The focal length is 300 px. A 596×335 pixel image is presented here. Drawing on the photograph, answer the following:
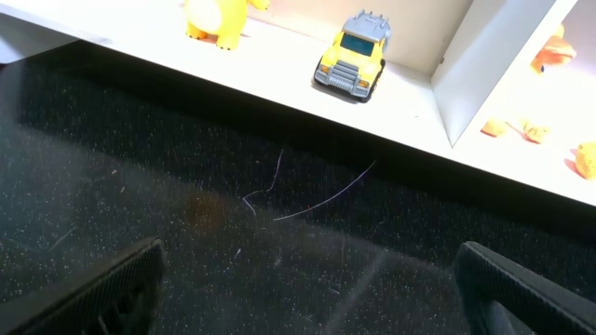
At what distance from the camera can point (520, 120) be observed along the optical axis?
0.349 meters

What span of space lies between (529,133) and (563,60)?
7.7 centimetres

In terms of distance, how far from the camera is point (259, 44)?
380mm

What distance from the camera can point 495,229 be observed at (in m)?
0.352

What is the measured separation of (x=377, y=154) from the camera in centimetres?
41.6

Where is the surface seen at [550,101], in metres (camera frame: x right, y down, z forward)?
(0.323, -0.083, 0.372)

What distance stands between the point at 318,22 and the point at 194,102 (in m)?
0.210

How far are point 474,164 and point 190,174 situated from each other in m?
0.273

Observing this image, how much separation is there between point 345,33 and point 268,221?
20.5 cm

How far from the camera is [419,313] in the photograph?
24.9 cm

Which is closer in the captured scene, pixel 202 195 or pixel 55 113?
pixel 202 195

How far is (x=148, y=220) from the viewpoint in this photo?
0.259 metres

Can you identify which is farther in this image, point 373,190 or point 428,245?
point 373,190

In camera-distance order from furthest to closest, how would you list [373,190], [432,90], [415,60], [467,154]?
[415,60] > [432,90] > [373,190] > [467,154]

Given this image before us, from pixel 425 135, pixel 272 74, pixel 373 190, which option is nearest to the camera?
pixel 425 135

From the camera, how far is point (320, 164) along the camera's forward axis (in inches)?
14.66

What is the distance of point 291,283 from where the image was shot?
244 millimetres

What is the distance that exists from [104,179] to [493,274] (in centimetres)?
30.5

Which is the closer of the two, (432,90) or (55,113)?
(55,113)

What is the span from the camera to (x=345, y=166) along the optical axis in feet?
1.248

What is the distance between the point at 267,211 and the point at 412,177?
0.208 meters

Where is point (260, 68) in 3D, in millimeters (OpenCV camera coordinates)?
(-34, -108, 327)

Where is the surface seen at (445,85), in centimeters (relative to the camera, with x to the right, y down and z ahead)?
(18.6, -10.0, 36.2)
